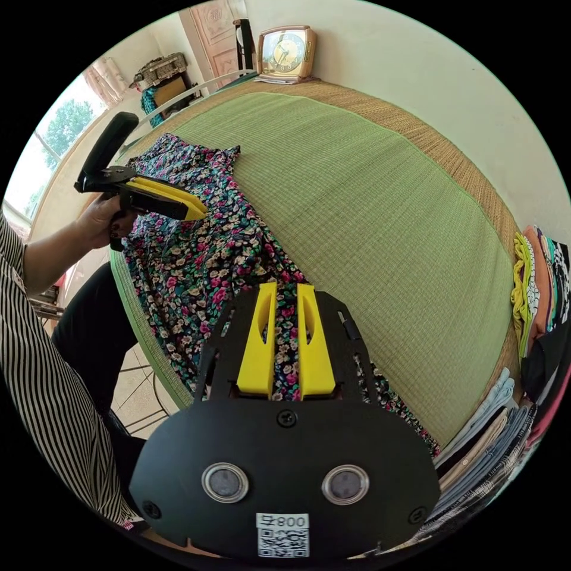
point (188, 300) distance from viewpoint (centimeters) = 20.4
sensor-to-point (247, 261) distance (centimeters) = 19.8
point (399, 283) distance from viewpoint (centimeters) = 21.3
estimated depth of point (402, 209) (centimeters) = 23.5
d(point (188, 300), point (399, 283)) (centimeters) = 30.1
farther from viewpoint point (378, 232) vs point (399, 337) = point (378, 232)
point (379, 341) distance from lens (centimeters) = 20.0
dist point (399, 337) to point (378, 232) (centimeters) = 16.0
